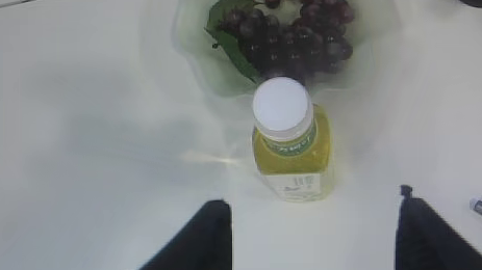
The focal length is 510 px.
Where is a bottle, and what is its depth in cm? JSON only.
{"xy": [293, 146], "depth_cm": 35.9}
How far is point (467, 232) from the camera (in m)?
0.488
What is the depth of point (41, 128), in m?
0.565
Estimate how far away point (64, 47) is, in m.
0.601
